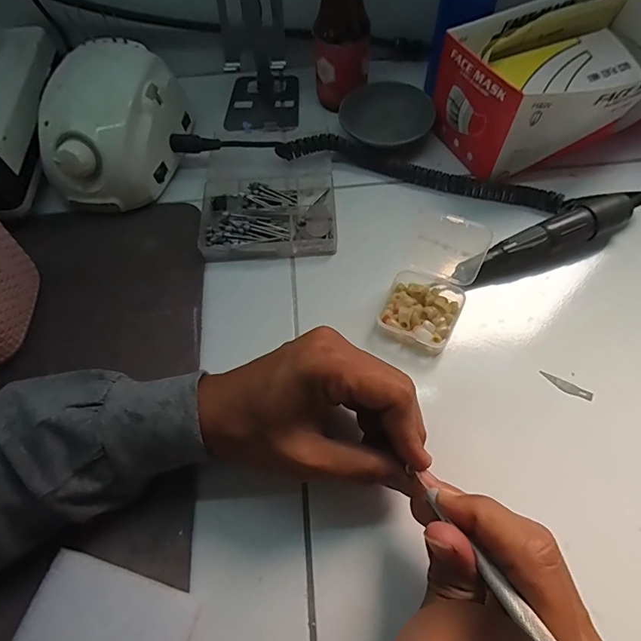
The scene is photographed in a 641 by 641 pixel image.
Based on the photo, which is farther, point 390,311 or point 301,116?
point 301,116

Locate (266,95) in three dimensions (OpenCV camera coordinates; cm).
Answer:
(-6.0, -24.8, 48.6)

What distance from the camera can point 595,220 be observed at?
0.344 meters

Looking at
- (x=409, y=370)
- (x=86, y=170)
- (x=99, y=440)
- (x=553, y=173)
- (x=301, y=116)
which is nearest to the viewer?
(x=99, y=440)

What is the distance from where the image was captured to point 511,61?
0.399 meters

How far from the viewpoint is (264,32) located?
43.1 centimetres

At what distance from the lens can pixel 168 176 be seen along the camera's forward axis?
412 mm

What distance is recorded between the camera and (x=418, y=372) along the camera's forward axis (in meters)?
0.319

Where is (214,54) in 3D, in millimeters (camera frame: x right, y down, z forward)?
(-124, -308, 512)

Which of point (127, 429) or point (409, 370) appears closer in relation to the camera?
point (127, 429)

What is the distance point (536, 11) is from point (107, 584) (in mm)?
550

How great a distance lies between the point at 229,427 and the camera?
0.235 meters

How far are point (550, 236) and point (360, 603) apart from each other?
29.5 centimetres

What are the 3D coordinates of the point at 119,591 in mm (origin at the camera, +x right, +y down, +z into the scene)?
(-115, 155, 237)

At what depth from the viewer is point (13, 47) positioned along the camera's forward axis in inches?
16.67

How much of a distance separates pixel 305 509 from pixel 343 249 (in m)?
0.247

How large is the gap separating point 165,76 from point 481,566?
0.443m

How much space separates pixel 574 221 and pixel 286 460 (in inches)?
11.40

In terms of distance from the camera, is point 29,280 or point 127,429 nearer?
point 127,429

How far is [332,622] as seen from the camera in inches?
9.58

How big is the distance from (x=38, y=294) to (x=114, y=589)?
0.787 ft

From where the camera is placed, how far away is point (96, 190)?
1.235 ft

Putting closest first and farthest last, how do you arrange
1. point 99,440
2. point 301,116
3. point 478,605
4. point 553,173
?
point 478,605 < point 99,440 < point 553,173 < point 301,116
